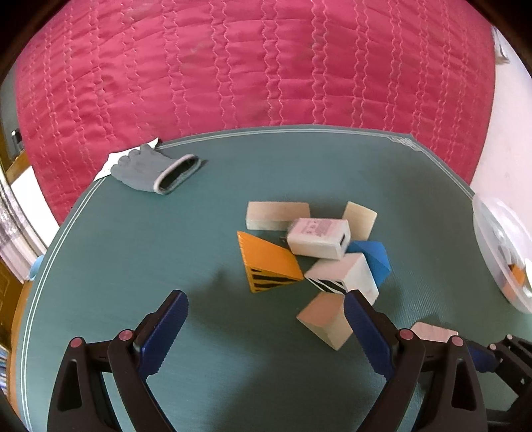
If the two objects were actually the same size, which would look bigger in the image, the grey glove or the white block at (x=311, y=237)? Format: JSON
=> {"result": "the white block"}
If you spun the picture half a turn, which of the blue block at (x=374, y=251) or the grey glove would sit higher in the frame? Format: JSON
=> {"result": "the blue block"}
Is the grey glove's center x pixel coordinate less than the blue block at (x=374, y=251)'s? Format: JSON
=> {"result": "yes"}
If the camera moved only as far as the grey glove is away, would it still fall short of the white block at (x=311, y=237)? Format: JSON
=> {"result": "no"}
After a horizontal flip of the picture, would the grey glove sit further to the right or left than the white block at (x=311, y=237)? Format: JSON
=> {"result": "right"}
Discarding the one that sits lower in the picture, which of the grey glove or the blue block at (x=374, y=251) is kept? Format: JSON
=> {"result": "the grey glove"}
